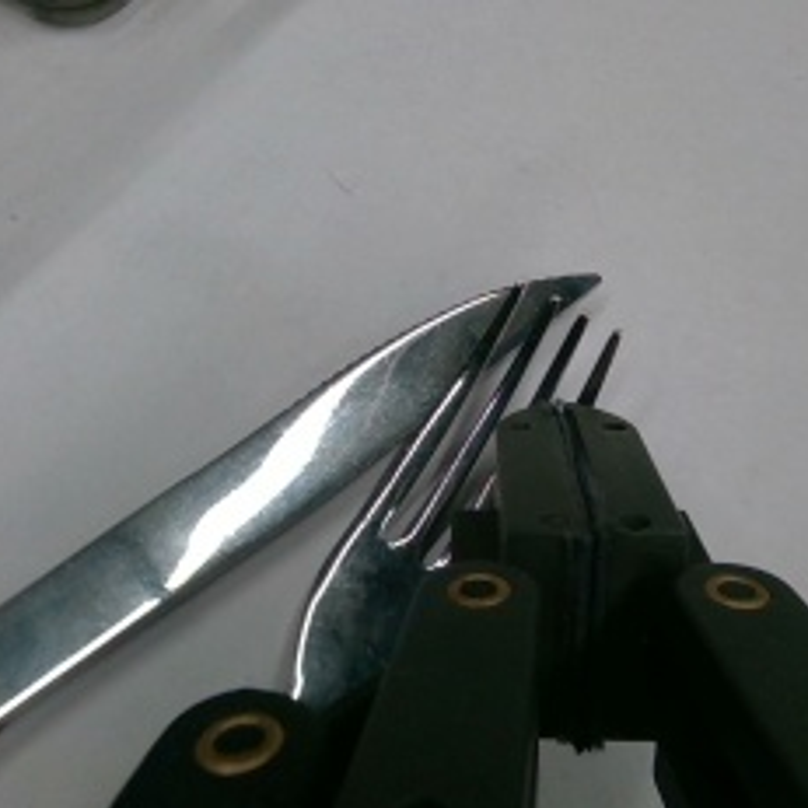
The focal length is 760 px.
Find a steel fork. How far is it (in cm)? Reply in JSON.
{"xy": [355, 592], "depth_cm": 9.3}
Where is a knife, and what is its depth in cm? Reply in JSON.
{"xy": [187, 526], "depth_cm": 10.9}
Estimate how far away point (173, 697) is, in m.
0.100
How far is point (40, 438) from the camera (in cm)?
11.5
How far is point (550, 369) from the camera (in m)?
0.125
